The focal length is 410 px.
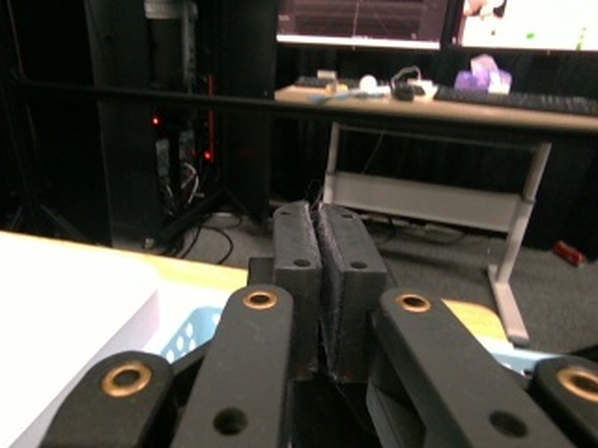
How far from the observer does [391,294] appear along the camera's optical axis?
73 millimetres

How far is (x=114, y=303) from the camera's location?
1.240ft

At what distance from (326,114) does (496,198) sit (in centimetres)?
89.1

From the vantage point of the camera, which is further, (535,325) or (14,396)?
(535,325)

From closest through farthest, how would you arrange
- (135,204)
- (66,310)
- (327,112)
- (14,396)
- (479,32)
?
(14,396) < (66,310) < (327,112) < (479,32) < (135,204)

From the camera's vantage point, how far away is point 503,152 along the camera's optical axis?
1.689 m

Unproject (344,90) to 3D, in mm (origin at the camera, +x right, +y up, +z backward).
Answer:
(141, 417, -1273)

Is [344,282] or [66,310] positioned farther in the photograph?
[66,310]

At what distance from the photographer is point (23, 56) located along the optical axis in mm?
1279

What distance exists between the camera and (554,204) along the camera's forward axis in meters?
1.884

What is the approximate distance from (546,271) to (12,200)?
2214 millimetres

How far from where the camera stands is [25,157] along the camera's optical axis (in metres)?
1.363

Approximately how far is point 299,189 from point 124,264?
5.543 feet

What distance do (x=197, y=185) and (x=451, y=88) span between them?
1221mm

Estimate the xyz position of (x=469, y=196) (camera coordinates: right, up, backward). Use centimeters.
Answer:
(66.2, 10.5, -160.9)

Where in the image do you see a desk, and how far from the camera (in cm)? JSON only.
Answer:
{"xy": [479, 112], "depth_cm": 106.9}

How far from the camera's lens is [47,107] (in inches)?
53.18

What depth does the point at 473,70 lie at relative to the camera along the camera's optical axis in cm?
132.1
